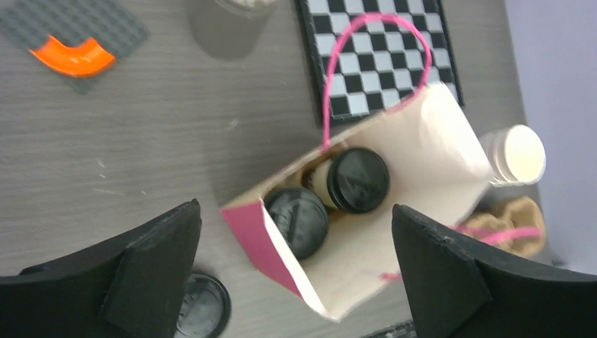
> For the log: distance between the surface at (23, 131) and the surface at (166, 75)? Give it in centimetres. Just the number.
19.0
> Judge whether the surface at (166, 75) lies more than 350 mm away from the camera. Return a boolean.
true
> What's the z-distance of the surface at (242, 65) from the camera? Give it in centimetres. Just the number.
52.2
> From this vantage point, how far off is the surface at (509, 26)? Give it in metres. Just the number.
0.766
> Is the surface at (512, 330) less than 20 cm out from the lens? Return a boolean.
true
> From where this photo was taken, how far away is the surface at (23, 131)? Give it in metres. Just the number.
0.411
